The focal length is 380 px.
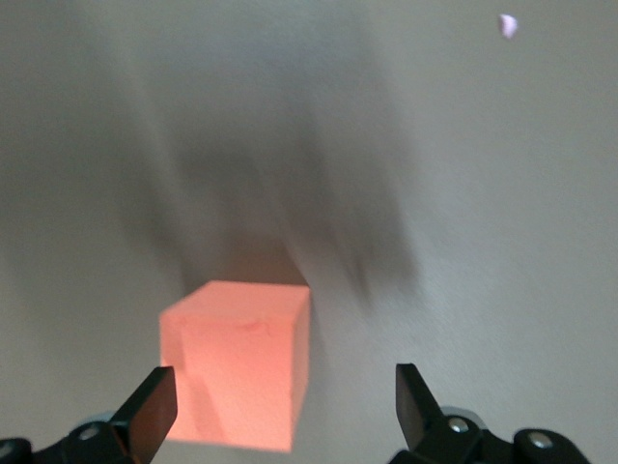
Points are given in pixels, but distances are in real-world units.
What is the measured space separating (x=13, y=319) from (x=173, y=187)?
0.140m

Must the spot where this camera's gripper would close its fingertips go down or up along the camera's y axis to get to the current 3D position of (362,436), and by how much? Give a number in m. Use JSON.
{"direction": "down", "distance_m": 0.061}

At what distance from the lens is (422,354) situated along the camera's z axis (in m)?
0.212

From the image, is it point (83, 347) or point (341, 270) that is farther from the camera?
point (83, 347)

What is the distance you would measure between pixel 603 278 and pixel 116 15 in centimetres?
30.6

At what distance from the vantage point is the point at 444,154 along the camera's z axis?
200 mm

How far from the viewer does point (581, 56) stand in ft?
0.617

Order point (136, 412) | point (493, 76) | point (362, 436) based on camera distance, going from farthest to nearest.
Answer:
point (362, 436)
point (493, 76)
point (136, 412)

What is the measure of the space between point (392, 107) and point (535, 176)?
8.4 centimetres

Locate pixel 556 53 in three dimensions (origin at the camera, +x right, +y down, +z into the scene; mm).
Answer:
(125, -92, 189)

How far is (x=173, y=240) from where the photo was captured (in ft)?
0.726

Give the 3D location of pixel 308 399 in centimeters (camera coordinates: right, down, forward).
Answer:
(-0.2, 9.9, 22.2)

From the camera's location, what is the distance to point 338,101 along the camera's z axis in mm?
203

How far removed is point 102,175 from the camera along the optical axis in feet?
0.728

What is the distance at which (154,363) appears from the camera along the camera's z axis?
231 mm

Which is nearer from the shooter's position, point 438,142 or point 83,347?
point 438,142

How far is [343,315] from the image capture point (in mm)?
215

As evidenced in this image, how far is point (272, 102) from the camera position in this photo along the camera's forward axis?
20.7 cm

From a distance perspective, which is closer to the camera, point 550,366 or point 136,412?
point 136,412

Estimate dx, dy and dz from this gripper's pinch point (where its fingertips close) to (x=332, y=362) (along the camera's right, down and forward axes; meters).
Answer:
(0.023, 0.015, 0.054)

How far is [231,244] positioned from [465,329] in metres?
0.141

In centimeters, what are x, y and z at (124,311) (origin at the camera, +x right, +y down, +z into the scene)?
(-11.6, 4.8, 23.0)

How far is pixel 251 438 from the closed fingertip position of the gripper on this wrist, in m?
0.035

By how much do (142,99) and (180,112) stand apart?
2.4cm

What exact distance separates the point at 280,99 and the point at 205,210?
7.6 cm

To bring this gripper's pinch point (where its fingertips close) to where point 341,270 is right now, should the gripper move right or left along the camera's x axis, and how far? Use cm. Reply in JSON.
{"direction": "right", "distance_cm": 2.8}

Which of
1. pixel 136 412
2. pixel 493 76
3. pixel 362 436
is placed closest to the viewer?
pixel 136 412
